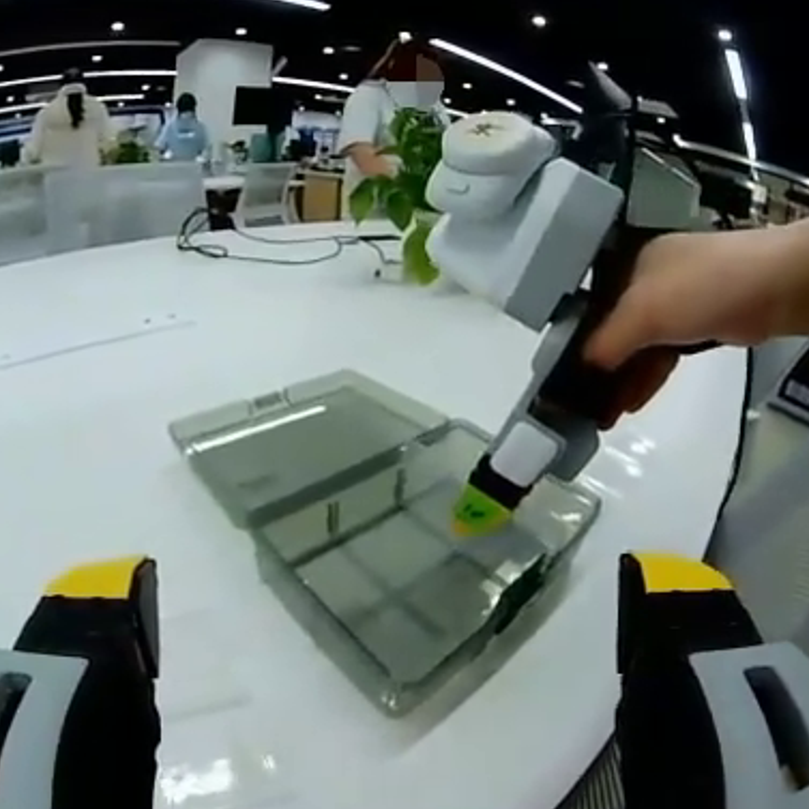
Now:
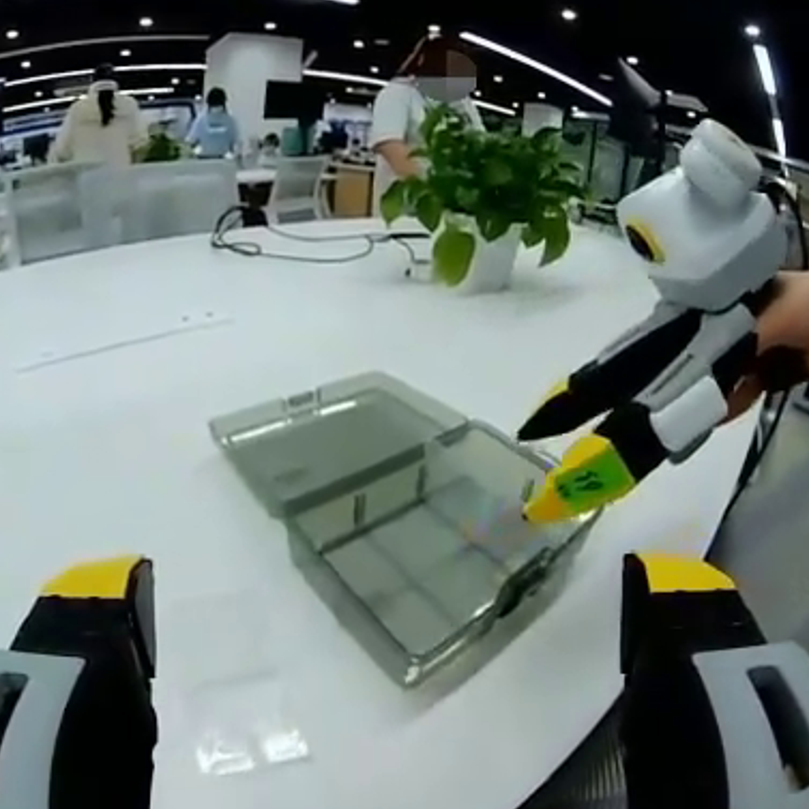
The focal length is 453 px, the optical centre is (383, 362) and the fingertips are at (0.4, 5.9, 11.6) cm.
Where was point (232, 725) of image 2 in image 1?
[202, 758]
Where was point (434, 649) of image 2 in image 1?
[422, 672]
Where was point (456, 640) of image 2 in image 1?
[446, 661]
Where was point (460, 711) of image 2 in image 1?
[452, 737]
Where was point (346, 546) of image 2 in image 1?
[319, 558]
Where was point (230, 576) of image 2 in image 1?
[194, 592]
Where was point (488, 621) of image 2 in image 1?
[482, 638]
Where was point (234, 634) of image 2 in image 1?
[201, 656]
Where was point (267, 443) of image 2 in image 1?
[232, 448]
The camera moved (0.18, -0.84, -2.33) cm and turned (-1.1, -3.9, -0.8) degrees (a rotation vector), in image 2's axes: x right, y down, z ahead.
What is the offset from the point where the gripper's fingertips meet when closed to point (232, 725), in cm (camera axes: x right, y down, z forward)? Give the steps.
In image 1: (202, 758)
Lens distortion: too large to triangulate
Depth ≈ 15.2 cm
Right of the camera ≈ -7.1 cm
Down from the camera ≈ 17.0 cm
From the fingertips = (right, down, depth) − fingertips = (-7.1, 17.0, 15.2) − (0.4, 5.9, 11.6) = (-7.5, 11.1, 3.6) cm
Would the fingertips close on that exact spot? no
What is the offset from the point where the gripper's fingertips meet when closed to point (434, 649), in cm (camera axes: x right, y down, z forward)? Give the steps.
In image 1: (422, 672)
Lens distortion: too large to triangulate
Depth ≈ 16.3 cm
Right of the camera ≈ 2.1 cm
Down from the camera ≈ 12.1 cm
From the fingertips = (right, down, depth) − fingertips = (2.1, 12.1, 16.3) − (0.4, 5.9, 11.6) = (1.7, 6.2, 4.7) cm
Would the fingertips close on that exact spot? no
